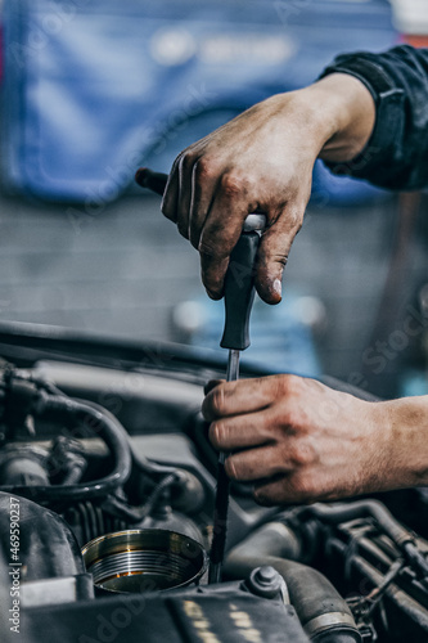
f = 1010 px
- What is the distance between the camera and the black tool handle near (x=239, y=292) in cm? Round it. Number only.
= 70
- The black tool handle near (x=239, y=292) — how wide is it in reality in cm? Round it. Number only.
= 2
